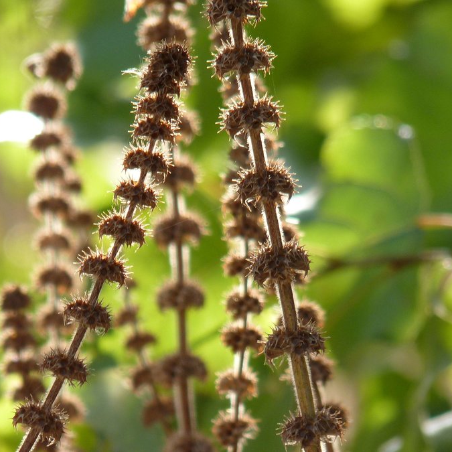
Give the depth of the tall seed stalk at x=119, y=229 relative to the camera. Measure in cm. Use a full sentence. The distance between the lens and the tall seed stalk at x=119, y=229 is 24.0 cm.
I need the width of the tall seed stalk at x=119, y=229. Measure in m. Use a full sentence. The tall seed stalk at x=119, y=229 is approximately 0.008 m in width.
